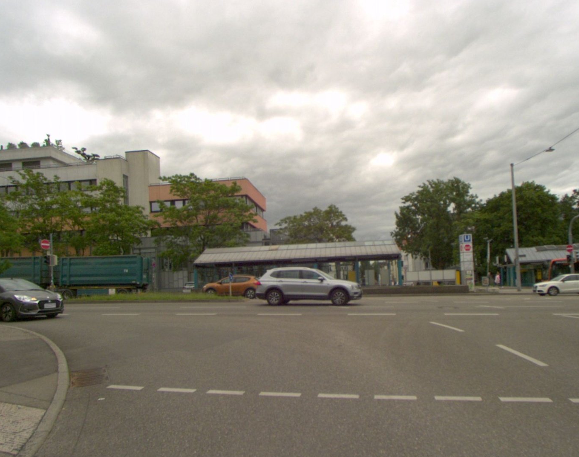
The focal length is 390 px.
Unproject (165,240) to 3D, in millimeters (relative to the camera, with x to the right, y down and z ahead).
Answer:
(-14122, 1457, 45635)

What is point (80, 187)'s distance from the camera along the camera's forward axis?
1858 inches

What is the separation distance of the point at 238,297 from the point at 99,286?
17.8 meters

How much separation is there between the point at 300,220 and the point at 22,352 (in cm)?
3603

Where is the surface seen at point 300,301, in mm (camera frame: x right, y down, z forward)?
(510, 3078, 16170)

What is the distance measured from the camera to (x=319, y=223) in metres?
42.1

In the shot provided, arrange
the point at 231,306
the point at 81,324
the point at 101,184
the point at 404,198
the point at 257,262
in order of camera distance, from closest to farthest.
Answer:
the point at 81,324 → the point at 231,306 → the point at 257,262 → the point at 101,184 → the point at 404,198

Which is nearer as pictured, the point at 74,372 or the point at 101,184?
the point at 74,372

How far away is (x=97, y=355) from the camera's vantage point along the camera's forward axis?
7630 millimetres

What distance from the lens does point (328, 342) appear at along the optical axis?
7933 millimetres

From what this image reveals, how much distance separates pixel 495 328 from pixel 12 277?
38.5 meters

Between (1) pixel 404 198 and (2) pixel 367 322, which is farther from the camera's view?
(1) pixel 404 198

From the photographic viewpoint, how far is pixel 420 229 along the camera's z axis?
258 ft

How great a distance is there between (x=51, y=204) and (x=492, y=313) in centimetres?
4594

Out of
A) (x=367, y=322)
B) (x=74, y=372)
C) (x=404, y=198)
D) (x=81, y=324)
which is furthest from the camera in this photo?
(x=404, y=198)

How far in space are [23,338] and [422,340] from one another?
360 inches

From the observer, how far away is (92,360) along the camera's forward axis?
7252 millimetres

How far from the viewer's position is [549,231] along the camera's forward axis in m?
55.9

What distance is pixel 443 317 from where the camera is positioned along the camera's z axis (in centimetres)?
1077

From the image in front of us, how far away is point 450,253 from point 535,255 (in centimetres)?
3554

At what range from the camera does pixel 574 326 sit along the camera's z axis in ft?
27.8

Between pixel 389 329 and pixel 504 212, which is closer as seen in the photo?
pixel 389 329

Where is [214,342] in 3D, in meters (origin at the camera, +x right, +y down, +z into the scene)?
(-1.68, 2.57, 8.56)
